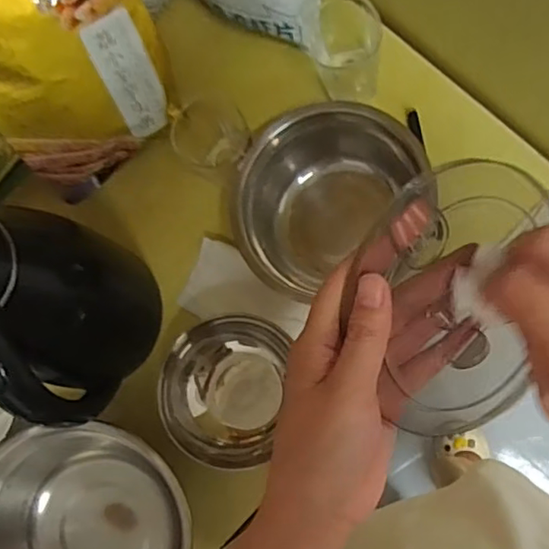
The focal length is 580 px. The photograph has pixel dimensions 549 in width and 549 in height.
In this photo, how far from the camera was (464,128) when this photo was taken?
2.091 ft

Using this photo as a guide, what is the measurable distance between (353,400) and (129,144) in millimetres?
489

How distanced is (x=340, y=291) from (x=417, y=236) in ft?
0.151

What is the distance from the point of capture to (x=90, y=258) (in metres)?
0.611

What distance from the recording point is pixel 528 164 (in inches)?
24.00

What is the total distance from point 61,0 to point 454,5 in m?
0.344

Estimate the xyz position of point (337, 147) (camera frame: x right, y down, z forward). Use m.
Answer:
(0.063, -0.109, 0.565)

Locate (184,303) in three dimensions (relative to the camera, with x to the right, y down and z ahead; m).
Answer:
(-0.093, 0.039, 0.652)

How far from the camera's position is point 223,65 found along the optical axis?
704 millimetres

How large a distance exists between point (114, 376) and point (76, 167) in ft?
0.707

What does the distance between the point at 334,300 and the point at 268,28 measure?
451 millimetres

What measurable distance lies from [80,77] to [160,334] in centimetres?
24.8

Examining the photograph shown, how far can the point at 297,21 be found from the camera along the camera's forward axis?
25.48 inches

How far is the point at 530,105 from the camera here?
1.955 feet

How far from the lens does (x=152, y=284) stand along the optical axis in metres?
0.658

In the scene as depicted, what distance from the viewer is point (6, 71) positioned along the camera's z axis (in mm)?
569

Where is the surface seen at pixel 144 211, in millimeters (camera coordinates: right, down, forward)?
(-138, -59, 700)

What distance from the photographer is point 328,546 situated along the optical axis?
26.8 cm
